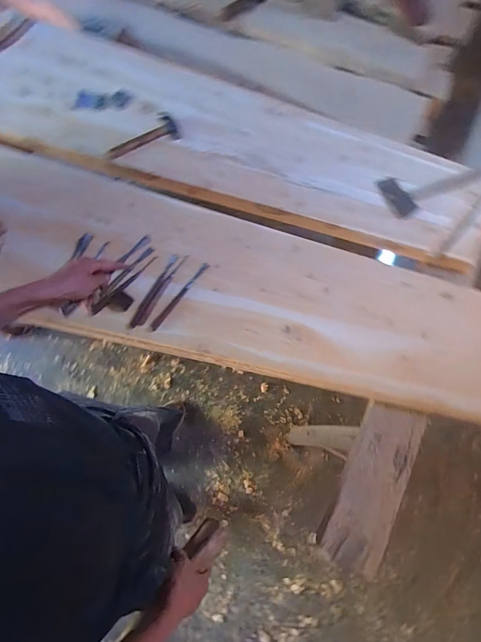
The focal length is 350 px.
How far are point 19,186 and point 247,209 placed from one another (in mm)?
818

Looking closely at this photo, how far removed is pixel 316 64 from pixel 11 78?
1.211 m

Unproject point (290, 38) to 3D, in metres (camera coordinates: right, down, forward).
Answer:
(0.212, -1.190, 1.480)

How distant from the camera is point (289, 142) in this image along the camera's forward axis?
124.2 cm

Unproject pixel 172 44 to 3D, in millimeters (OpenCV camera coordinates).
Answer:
(-317, -1292, 1644)

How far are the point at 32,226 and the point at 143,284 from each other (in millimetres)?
470

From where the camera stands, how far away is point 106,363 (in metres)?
1.647

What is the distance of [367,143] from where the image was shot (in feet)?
4.180

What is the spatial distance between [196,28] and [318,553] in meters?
2.342

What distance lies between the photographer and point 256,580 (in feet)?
4.548

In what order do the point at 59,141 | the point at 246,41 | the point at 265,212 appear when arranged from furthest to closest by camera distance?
1. the point at 246,41
2. the point at 59,141
3. the point at 265,212

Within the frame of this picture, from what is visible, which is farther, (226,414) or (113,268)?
(226,414)

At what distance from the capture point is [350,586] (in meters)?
1.374

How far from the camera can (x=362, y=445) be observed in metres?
1.025

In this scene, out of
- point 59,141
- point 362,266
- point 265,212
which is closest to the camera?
point 362,266

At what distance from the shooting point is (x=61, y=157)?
1248mm

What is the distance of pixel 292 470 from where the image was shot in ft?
4.836

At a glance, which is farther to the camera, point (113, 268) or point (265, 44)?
point (265, 44)

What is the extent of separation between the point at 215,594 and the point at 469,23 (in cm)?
264.6

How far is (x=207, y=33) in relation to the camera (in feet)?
5.285

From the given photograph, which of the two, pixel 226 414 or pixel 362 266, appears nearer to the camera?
pixel 362 266

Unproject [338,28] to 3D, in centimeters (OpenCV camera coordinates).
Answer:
(40.5, -120.6, 144.8)

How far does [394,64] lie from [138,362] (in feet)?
5.320
